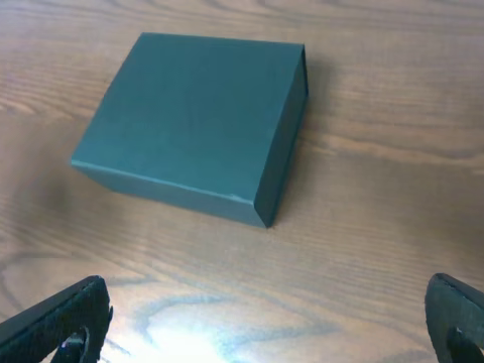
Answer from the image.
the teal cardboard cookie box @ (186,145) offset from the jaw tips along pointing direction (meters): 0.220
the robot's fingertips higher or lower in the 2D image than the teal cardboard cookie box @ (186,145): lower
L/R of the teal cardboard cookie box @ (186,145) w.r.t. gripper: left
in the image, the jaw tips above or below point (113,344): above
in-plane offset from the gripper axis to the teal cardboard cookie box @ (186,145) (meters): left 0.073, down 0.027
